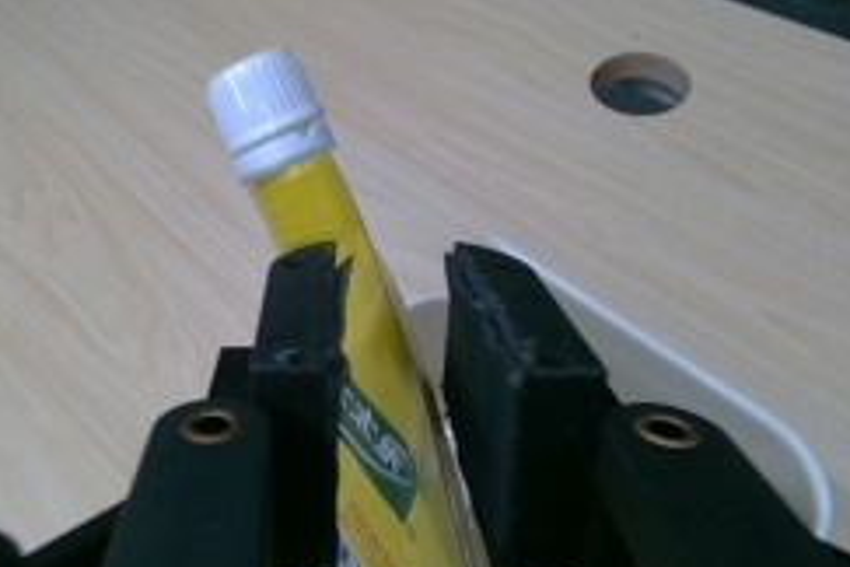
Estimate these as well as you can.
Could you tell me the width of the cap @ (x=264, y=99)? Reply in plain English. The span of the cap @ (x=264, y=99) from edge to edge is 0.017 metres.
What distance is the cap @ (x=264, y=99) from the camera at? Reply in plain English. In this image, the depth of the cap @ (x=264, y=99) is roughly 0.130 metres.
